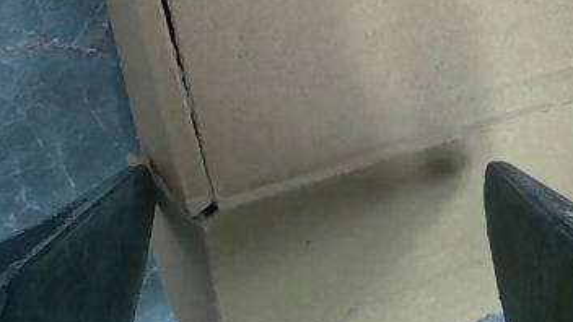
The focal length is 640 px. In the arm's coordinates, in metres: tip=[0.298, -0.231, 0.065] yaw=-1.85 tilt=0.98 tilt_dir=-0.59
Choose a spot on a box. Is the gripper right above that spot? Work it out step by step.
Box: at (328, 197)
Spot straight below the gripper: (310, 178)
Error right in the image ~ -0.001 m
Error up in the image ~ -0.003 m
Image right, in the arm's axes = (cos(yaw), sin(yaw)) = (cos(-1.85), sin(-1.85)) = (-0.276, -0.961)
Image up, in the arm's axes = (-sin(yaw), cos(yaw)) = (0.961, -0.276)
Move = error right * image right + error up * image up = -0.001 * (-0.276, -0.961) + (-0.003) * (0.961, -0.276) = (-0.003, 0.002) m
Goal = tip + move = (0.298, -0.231) + (-0.003, 0.002) = (0.295, -0.229) m
Length of the move = sqrt((-0.003)**2 + 0.002**2) = 0.004 m
Lined up (within 0.02 m)? 0.004 < 0.02, so yes
